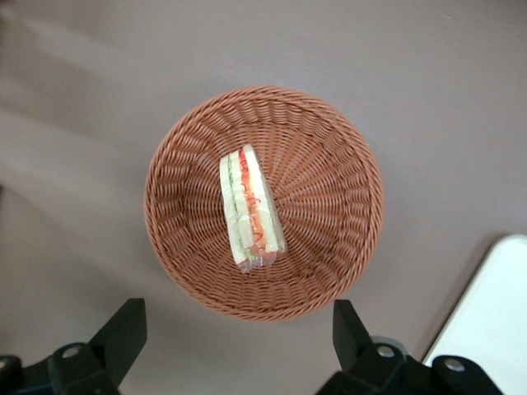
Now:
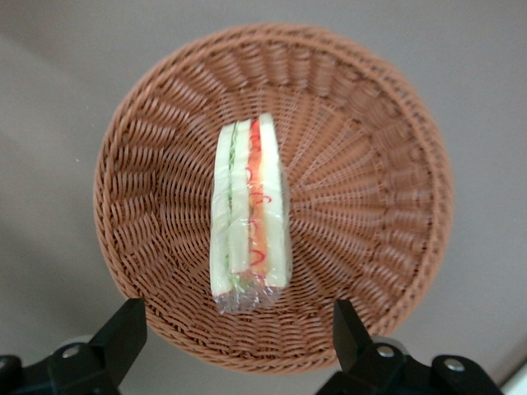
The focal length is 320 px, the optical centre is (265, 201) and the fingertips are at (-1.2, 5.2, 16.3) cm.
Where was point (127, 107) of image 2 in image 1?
[157, 160]
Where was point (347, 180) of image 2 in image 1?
[312, 177]
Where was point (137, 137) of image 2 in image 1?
[166, 177]
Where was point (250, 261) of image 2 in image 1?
[254, 239]
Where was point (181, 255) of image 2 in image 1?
[210, 252]
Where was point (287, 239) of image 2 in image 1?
[276, 223]
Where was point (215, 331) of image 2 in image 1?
[244, 298]
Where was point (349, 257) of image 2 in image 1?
[326, 229]
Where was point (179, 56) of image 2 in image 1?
[184, 121]
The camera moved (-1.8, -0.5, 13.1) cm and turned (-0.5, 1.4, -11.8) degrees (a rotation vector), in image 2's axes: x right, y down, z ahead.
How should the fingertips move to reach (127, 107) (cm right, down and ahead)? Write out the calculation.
Same point in image 1: (157, 160)
Lens distortion: small
Corrected for the turn = (157, 160) rotated by (0.5, -1.4, 11.8) degrees = (159, 135)
Shift in x = 159 - 127 = 32 px
Pixels from centre = 159 - 265 = -106 px
Depth = (focal length · move right - pixels from centre · move ahead) / shift = (320 · (-1.8) - (-106) · 13.1) / 32 = (-576 - (-1388.6)) / 32 = 812.6 / 32 = 25.4 cm
Right of the camera ≈ -11.1 cm
Down from the camera ≈ -7.6 cm
Offset = (right, down, depth) - fingertips = (-11.1, -7.6, 25.4) - (-1.2, 5.2, 16.3) = (-9.9, -12.8, 9.1) cm
Between the fingers? no
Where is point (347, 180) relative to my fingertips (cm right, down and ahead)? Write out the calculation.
Same point in image 1: (312, 177)
Lens distortion: small
Corrected for the turn = (312, 177) rotated by (0.5, -1.4, 11.8) degrees = (308, 184)
Shift in x = 308 - 347 = -39 px
Pixels from centre = 308 - 265 = 43 px
Depth = (focal length · move right - pixels from centre · move ahead) / shift = (320 · (-1.8) - 43 · 13.1) / (-39) = (-576 - 563.3) / (-39) = -1139.3 / (-39) = 29.2 cm
Right of the camera = (x - centre x) · depth / focal length = (347 - 265) · 29.2 / 320 = 7.5 cm
Down from the camera = (y - centre y) · depth / focal length = (180 - 201) · 29.2 / 320 = -1.9 cm
Offset = (right, down, depth) - fingertips = (7.5, -1.9, 29.2) - (-1.2, 5.2, 16.3) = (8.7, -7.1, 12.9) cm
Between the fingers? no
